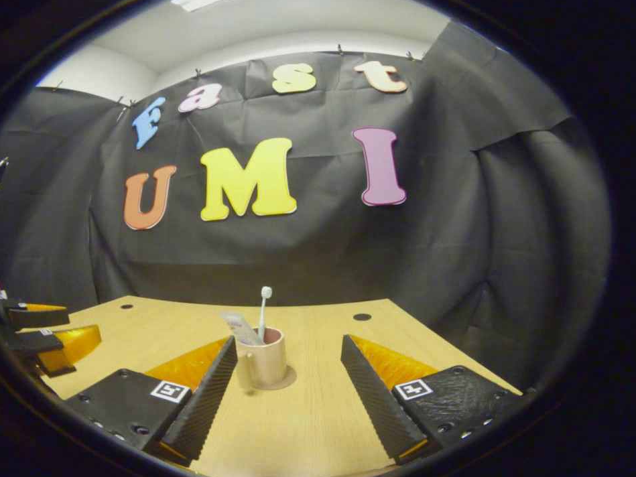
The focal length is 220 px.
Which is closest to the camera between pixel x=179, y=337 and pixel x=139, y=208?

pixel x=179, y=337

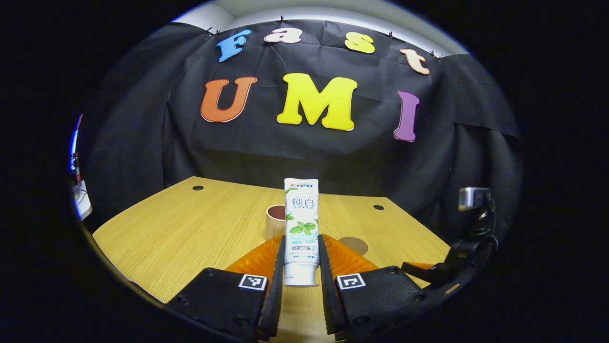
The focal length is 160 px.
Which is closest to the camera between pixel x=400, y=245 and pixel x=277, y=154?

pixel x=400, y=245

